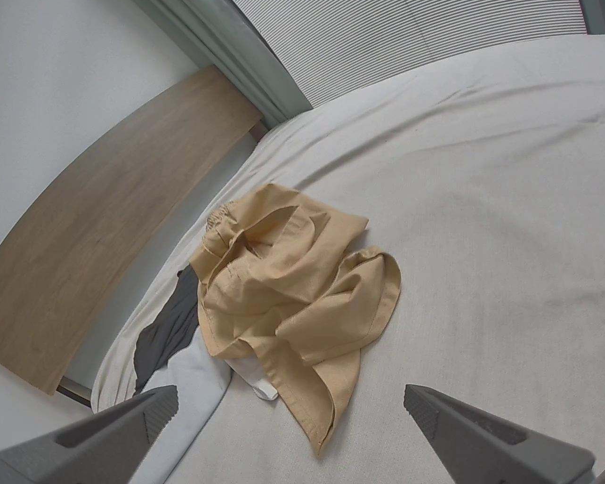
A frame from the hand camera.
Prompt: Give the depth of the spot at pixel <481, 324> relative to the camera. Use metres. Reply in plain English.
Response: The spot at pixel <481, 324> sits 0.179m from the camera.

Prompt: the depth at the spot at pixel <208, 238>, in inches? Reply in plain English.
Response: In this image, the depth of the spot at pixel <208, 238> is roughly 14.2in.

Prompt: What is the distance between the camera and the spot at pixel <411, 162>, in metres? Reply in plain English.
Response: The camera is separated from the spot at pixel <411, 162> by 0.389m.

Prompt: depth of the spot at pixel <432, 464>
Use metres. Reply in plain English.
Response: The spot at pixel <432, 464> lies at roughly 0.125m from the camera.

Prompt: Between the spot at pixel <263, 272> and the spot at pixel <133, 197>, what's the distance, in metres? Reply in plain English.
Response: The spot at pixel <263, 272> and the spot at pixel <133, 197> are 0.783m apart.

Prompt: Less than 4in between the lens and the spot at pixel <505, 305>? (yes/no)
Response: No.

